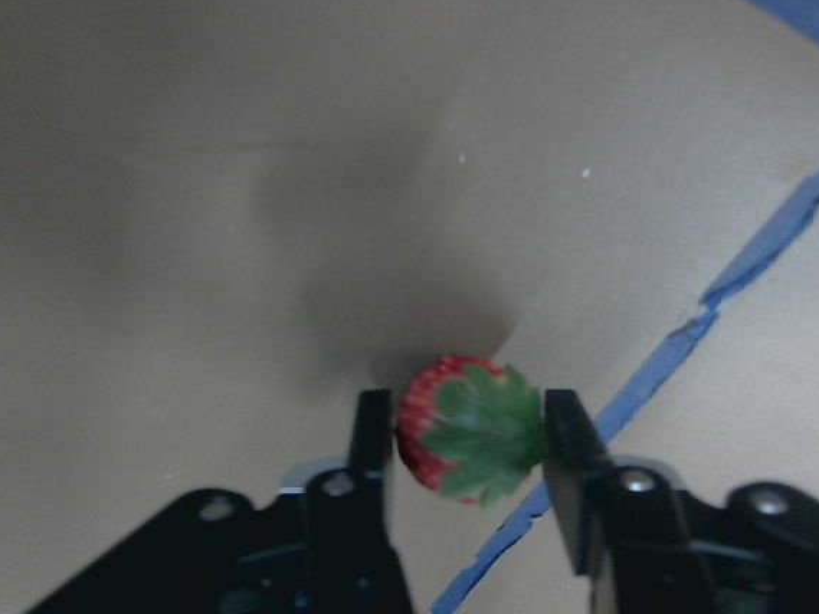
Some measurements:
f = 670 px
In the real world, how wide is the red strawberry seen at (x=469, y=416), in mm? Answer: Approximately 32 millimetres.
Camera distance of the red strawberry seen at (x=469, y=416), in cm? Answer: 13.4 centimetres, roughly.
